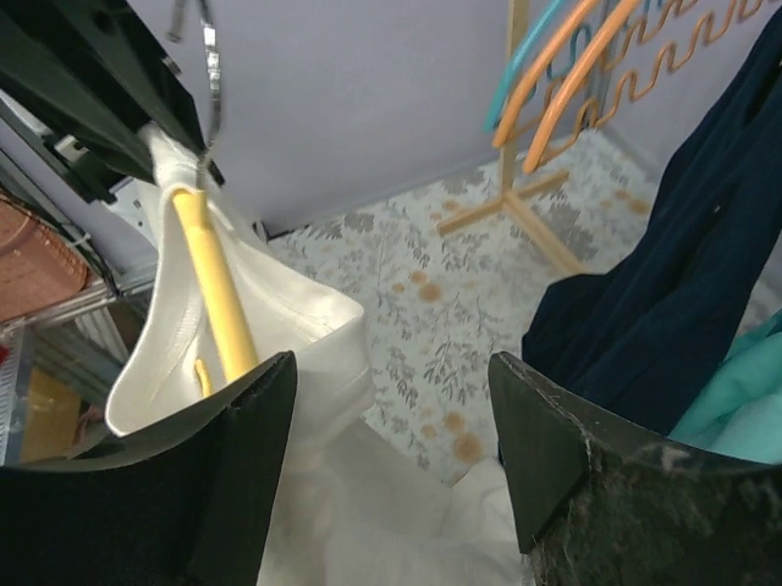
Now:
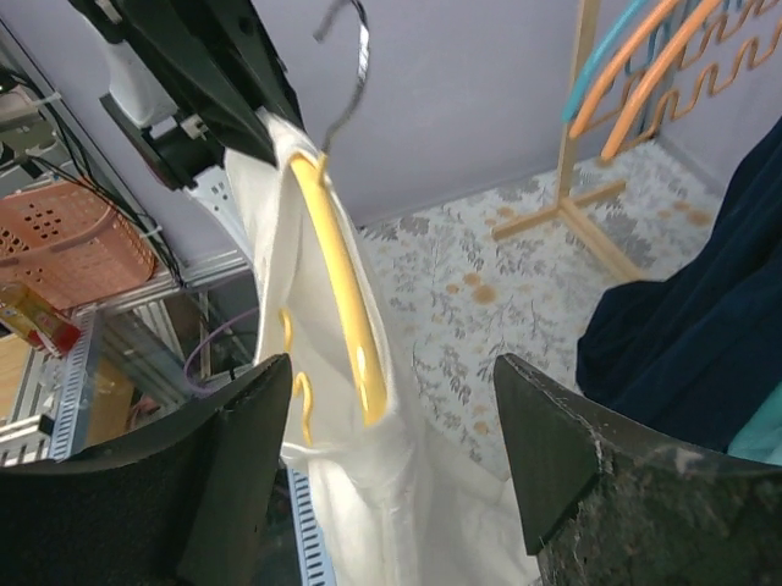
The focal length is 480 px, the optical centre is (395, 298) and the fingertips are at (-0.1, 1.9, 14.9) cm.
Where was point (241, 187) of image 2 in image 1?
[146, 209]
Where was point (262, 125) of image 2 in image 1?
[144, 147]
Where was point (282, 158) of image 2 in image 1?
[163, 190]
